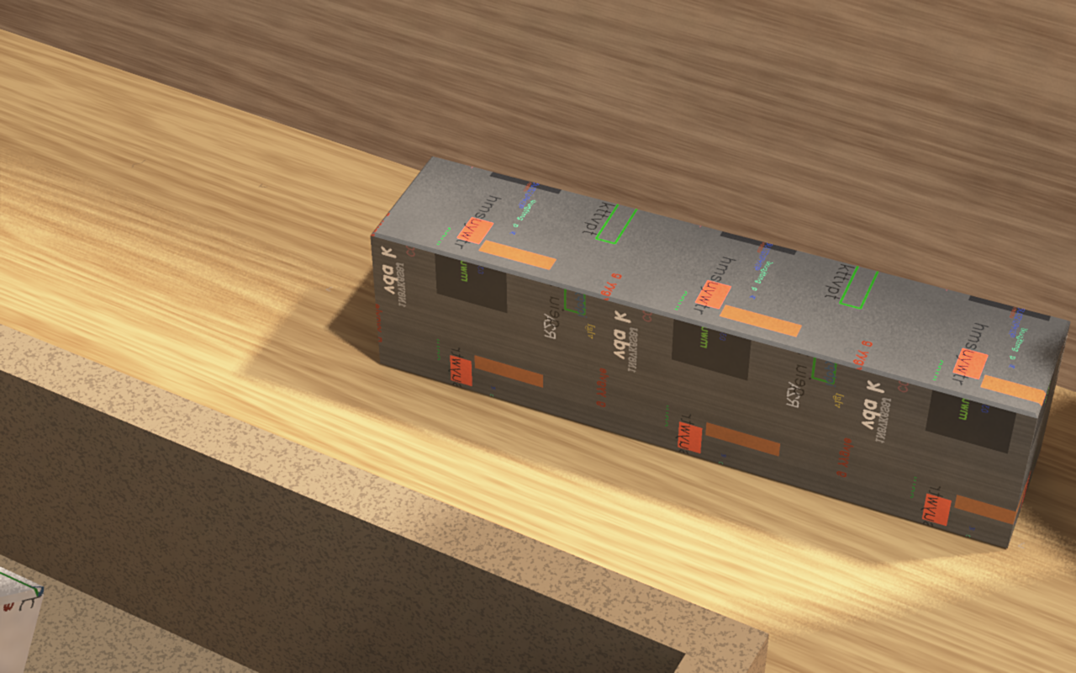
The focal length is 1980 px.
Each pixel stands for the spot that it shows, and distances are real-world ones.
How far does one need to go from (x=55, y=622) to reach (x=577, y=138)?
0.309 m

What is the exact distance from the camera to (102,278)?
1.943ft

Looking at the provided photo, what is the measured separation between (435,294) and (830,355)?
110mm

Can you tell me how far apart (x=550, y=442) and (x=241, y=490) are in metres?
0.127

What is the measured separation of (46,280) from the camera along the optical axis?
1.941ft

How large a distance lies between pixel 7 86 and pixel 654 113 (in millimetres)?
223

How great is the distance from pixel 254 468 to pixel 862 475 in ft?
0.555

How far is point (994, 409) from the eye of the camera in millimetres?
482

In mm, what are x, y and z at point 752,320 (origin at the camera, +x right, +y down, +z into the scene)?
(55, -4, 504)

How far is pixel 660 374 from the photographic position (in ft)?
1.707

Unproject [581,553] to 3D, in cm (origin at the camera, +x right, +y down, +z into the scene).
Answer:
(1.1, 5.6, 51.0)

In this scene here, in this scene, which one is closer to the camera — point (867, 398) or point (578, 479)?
point (867, 398)

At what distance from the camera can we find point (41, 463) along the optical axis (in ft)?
1.536

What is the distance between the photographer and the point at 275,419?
547 mm

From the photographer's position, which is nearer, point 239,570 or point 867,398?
point 239,570

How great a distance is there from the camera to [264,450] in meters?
0.432

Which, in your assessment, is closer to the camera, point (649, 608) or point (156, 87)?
point (649, 608)

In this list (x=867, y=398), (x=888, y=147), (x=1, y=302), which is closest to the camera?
(x=867, y=398)

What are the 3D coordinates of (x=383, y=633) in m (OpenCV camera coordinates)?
(-0.034, 0.066, 0.440)

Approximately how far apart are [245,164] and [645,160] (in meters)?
0.157

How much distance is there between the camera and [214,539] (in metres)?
0.451

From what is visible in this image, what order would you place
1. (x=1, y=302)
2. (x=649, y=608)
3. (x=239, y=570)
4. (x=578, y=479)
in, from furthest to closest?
(x=1, y=302) → (x=578, y=479) → (x=239, y=570) → (x=649, y=608)

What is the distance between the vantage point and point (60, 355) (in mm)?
456
